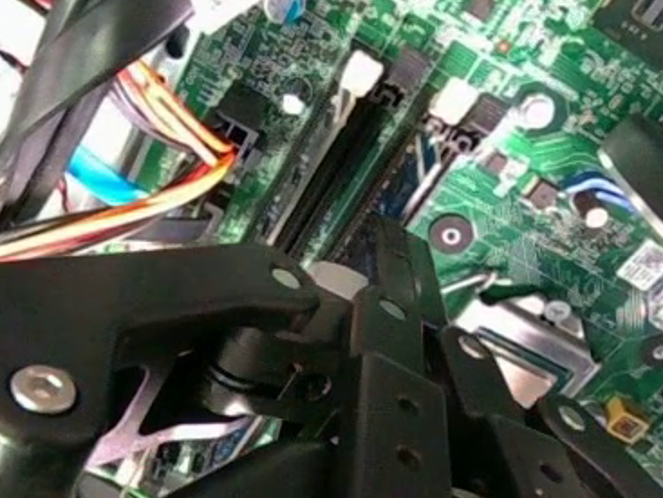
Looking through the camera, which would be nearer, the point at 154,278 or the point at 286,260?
the point at 154,278

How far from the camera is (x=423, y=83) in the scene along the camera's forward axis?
0.173m

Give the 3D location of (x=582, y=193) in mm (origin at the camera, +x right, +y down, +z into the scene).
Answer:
(64, -14, 183)

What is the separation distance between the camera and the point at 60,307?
88 millimetres

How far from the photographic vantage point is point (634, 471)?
0.378 feet

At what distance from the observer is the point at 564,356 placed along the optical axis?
205 mm

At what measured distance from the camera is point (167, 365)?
0.104m

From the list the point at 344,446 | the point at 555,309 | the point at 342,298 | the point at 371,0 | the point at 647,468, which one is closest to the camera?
the point at 344,446

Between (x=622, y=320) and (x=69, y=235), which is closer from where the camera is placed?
(x=69, y=235)

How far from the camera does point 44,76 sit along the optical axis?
0.361ft

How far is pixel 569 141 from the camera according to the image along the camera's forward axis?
18.0 centimetres

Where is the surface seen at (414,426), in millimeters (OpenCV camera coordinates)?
(11, 23, 91)

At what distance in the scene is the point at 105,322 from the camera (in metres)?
0.089

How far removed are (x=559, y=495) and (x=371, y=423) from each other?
27 mm

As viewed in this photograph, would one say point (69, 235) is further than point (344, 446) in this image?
Yes

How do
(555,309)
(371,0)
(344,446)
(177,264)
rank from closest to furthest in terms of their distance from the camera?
(344,446) < (177,264) < (371,0) < (555,309)

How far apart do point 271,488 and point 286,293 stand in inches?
1.70

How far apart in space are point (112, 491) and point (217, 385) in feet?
0.556

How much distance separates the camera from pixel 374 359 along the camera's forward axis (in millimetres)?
104

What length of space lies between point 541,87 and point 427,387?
9.9 cm

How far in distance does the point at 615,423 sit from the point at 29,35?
187mm

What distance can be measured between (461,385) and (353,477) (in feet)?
0.148

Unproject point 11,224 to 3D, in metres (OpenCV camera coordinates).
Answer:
(-0.065, -0.005, 0.145)
